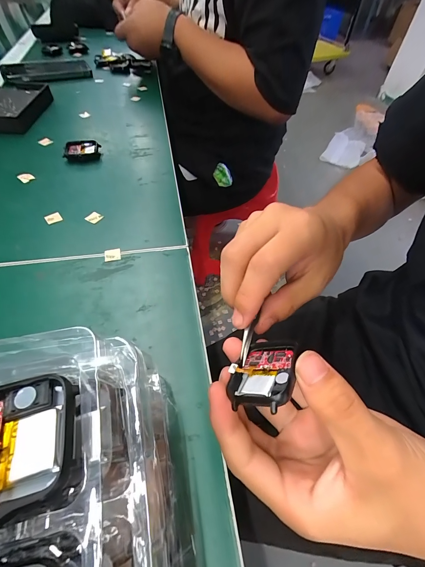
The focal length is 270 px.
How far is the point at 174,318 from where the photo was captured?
0.747 feet

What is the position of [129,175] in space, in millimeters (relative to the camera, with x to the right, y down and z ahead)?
(-116, -152, 377)

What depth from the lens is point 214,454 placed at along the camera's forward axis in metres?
0.17

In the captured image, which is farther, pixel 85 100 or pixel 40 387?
pixel 85 100

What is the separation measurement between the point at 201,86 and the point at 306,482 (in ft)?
2.33

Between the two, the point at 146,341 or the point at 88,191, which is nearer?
the point at 146,341

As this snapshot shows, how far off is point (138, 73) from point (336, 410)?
0.74 meters

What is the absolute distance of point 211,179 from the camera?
67.7cm

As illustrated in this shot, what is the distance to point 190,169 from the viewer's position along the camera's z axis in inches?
26.23

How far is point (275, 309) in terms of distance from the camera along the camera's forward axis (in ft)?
0.61

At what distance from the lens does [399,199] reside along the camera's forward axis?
363 millimetres

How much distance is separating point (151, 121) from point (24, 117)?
7.43 inches

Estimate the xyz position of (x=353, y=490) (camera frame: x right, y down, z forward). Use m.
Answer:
(0.067, 0.099, 0.128)

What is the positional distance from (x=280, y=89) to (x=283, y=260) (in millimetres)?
451

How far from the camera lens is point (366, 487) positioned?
0.12 meters

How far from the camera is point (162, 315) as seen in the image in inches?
9.00

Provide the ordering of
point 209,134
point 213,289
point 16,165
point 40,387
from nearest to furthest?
point 40,387 → point 16,165 → point 209,134 → point 213,289

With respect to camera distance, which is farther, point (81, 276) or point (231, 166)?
point (231, 166)

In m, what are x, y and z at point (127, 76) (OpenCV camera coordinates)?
(-0.180, -0.441, 0.572)

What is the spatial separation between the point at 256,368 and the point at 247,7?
537mm

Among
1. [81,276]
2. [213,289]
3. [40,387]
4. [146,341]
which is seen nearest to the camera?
[40,387]

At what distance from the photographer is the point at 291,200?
1870 mm

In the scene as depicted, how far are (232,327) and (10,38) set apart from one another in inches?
73.92
